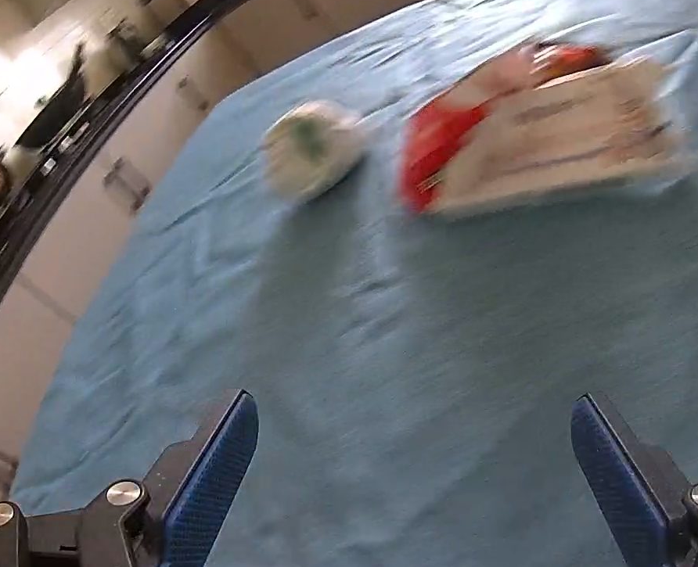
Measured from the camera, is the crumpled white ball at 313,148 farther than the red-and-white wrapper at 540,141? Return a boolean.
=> True
